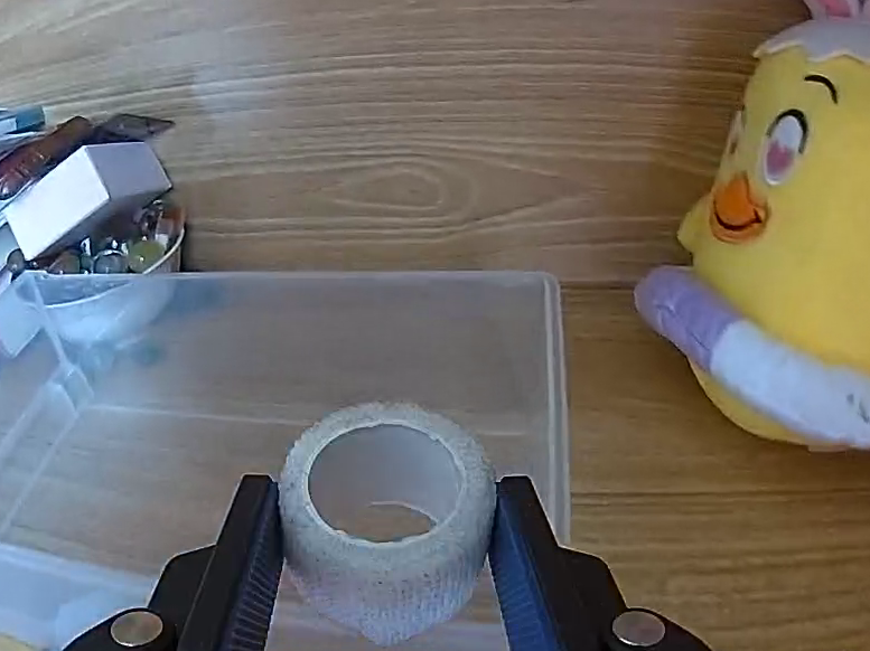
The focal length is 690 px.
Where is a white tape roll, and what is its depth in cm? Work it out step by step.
Pixel: (371, 462)
Endpoints: (387, 404), (387, 643)
Span in pixels = 643 - 404 = 239 px
True span: about 4.4 cm
Depth = focal length * true span / span in pixels = 690 * 4.4 / 239 = 12.7 cm
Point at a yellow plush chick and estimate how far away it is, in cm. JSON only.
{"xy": [838, 245], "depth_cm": 19.7}
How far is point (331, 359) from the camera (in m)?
0.308
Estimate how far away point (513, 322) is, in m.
0.279
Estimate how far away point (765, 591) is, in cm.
21.4
